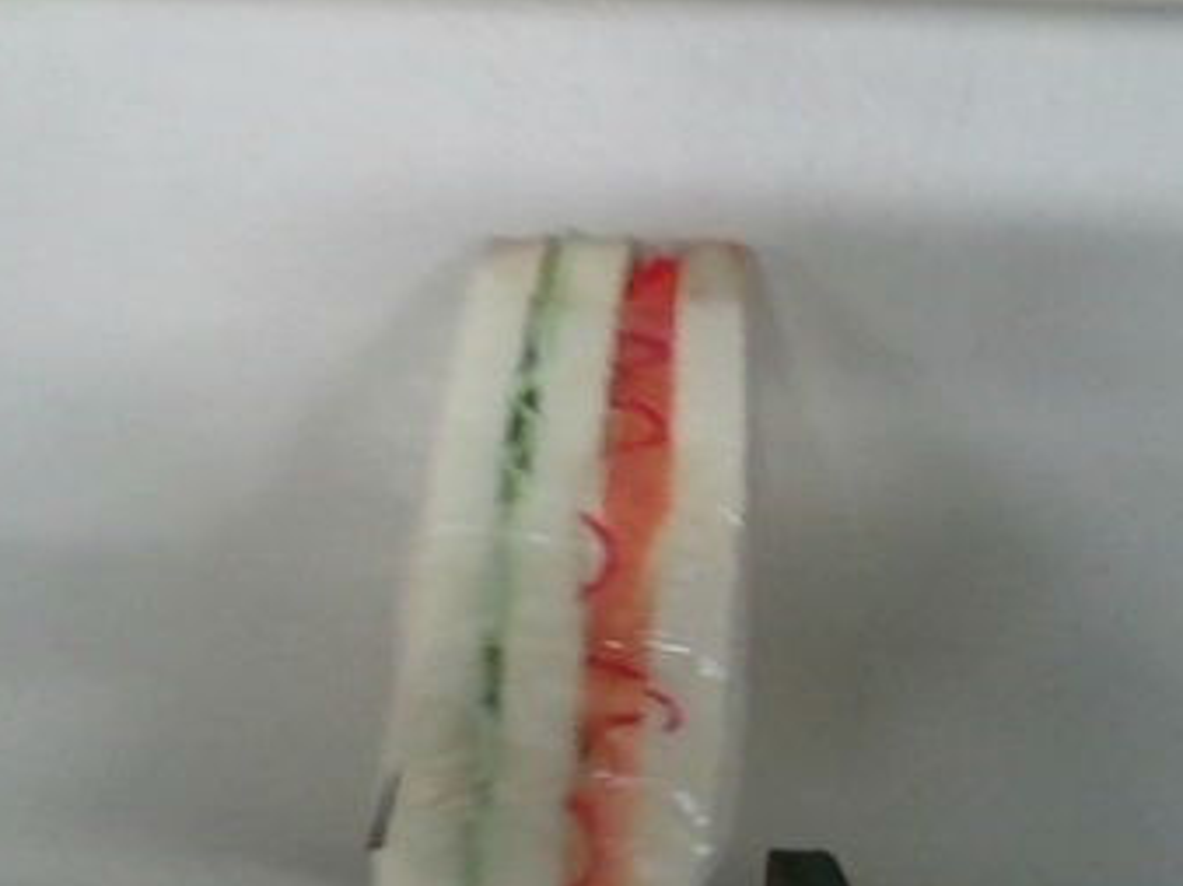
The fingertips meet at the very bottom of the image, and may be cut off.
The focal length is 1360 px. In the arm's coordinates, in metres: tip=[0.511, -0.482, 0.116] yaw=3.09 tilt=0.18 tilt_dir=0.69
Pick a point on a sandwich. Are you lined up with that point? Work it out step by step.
Sandwich: pixel (565, 691)
Spot straight below the gripper: (396, 801)
Offset right in the image ≈ 0.022 m
Offset up in the image ≈ 0.016 m
Image right, in the arm's axes = (cos(yaw), sin(yaw)) = (cos(3.09), sin(3.09)) = (-0.999, 0.052)
Image up, in the arm's axes = (-sin(yaw), cos(yaw)) = (-0.052, -0.999)
Move = offset right × image right + offset up × image up = 0.022 × (-0.999, 0.052) + 0.016 × (-0.052, -0.999) = (-0.023, -0.015) m
New position = tip + move = (0.511, -0.482) + (-0.023, -0.015) = (0.488, -0.497) m
Length of the move = √((-0.023)² + (-0.015)²) = 0.027 m
Lined up (within 0.02 m)? 0.027 ≥ 0.02, so no
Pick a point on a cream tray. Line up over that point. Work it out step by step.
Cream tray: pixel (47, 450)
Spot straight below the gripper: (396, 801)
Offset right in the image ≈ -0.089 m
Offset up in the image ≈ 0.015 m
Image right, in the arm's axes = (cos(yaw), sin(yaw)) = (cos(3.09), sin(3.09)) = (-0.999, 0.052)
Image up, in the arm's axes = (-sin(yaw), cos(yaw)) = (-0.052, -0.999)
Move = offset right × image right + offset up × image up = -0.089 × (-0.999, 0.052) + 0.015 × (-0.052, -0.999) = (0.088, -0.020) m
New position = tip + move = (0.511, -0.482) + (0.088, -0.020) = (0.599, -0.502) m
Length of the move = √(0.088² + (-0.020)²) = 0.090 m
Lined up before the move (within 0.02 m)? 0.090 ≥ 0.02, so no
